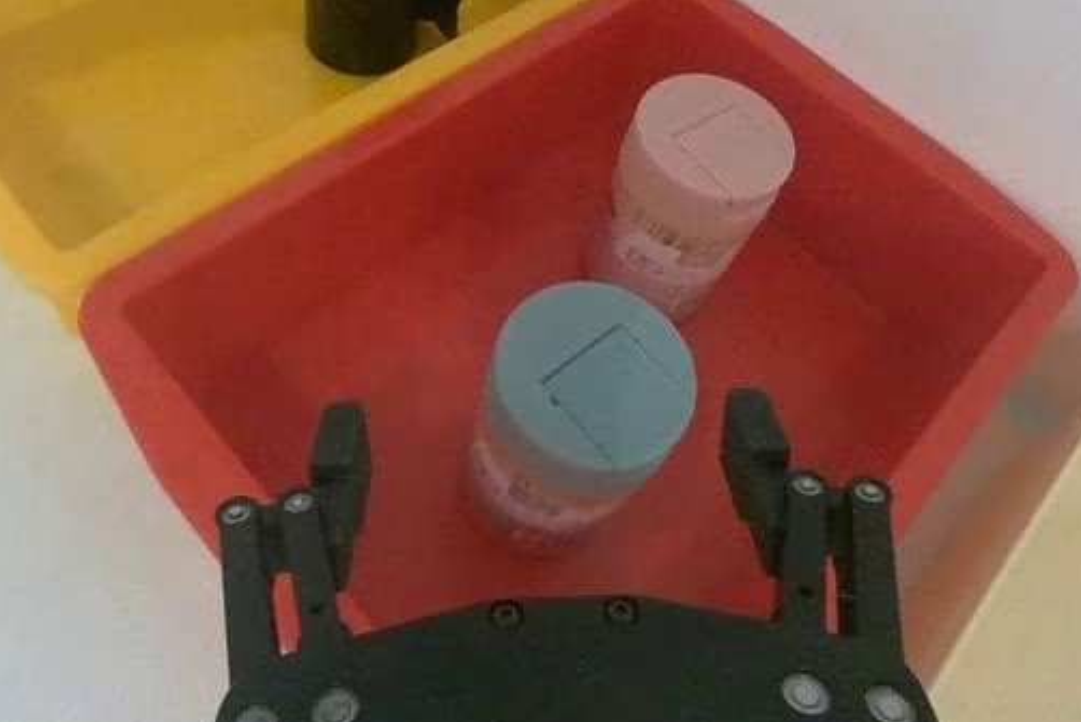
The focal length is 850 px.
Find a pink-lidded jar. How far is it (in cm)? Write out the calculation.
Location: (707, 160)
Edges: (620, 157), (756, 226)
Size in pixels = sqrt((756 - 620)^2 + (226 - 157)^2) = 153 px
Real size ≈ 4.6 cm
Distance = focal length * real size / size in pixels = 850 * 4.6 / 153 = 25.6 cm
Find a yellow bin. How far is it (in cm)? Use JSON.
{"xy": [61, 11], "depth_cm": 34.4}
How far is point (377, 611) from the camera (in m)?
0.244
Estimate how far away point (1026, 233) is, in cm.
26.8
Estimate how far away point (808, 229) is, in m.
0.325
